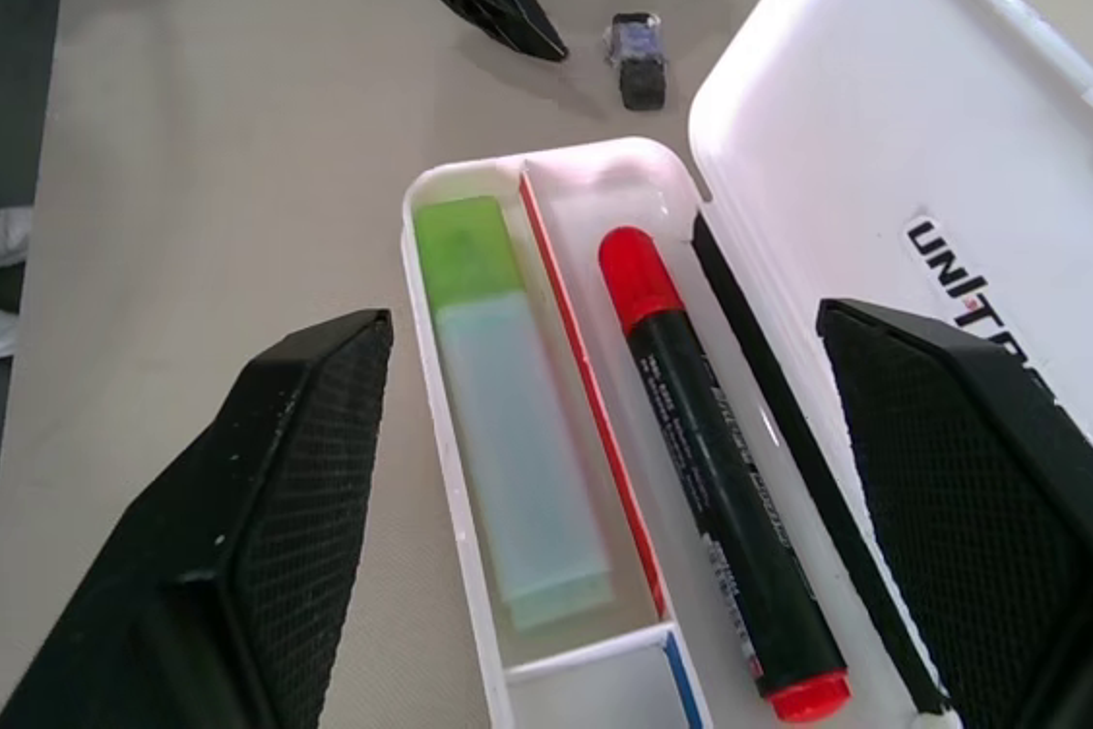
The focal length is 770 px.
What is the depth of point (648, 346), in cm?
19.7
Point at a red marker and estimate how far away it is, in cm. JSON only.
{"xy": [787, 646], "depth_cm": 15.3}
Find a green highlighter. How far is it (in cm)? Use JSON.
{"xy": [543, 536], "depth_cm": 16.8}
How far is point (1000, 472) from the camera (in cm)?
6.5
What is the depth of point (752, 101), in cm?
21.5
